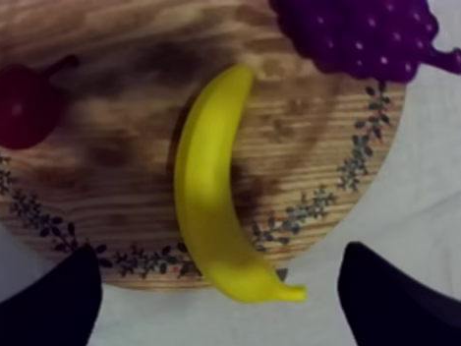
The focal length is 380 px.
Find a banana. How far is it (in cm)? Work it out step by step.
Location: (216, 187)
Opposite edges: (201, 91), (253, 302)
Size in the image = √((253 − 201)² + (302 − 91)²) = 217 px
Physical size ≈ 13.7 cm
Depth = focal length × physical size ÷ size in the image = 380 × 13.7 ÷ 217 = 24.0 cm
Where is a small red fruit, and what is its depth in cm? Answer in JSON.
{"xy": [19, 103], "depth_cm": 18.4}
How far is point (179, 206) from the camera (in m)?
0.22
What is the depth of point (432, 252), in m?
0.29
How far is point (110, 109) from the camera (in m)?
0.24
